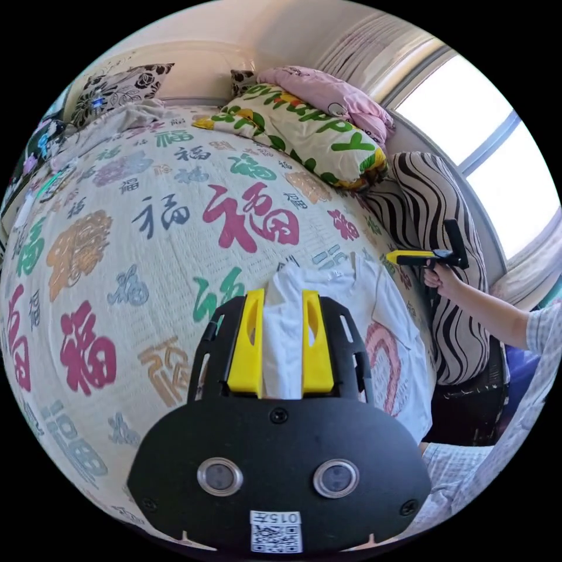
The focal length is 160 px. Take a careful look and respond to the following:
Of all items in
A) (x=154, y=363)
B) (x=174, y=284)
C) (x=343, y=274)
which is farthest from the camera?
(x=343, y=274)

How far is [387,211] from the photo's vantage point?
2.224 feet

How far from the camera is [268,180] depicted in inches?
16.57

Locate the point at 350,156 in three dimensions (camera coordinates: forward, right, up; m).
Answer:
(0.495, 0.259, 0.508)

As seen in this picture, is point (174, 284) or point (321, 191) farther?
point (321, 191)

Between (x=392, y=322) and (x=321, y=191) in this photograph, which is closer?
(x=392, y=322)

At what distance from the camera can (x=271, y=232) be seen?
331mm

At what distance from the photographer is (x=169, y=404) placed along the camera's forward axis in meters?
0.145

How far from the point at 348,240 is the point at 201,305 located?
435mm

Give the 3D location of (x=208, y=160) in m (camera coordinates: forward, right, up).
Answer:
(0.359, -0.219, 0.362)

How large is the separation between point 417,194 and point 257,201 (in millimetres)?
632

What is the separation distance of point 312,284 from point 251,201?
23.6 cm

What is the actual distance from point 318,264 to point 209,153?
0.475 metres

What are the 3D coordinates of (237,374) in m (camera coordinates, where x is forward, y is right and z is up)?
(0.064, -0.021, -0.039)

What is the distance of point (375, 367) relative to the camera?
1.000 ft

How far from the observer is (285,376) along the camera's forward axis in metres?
0.223

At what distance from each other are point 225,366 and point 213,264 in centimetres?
21.4

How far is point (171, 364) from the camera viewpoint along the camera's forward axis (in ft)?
0.551

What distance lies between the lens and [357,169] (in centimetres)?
50.7

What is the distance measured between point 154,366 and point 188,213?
26.7 cm

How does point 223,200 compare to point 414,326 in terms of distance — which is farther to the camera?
point 414,326

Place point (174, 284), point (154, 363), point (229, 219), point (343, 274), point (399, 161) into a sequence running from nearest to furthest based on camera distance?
point (154, 363) → point (174, 284) → point (229, 219) → point (343, 274) → point (399, 161)

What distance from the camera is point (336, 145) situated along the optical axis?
1.628ft
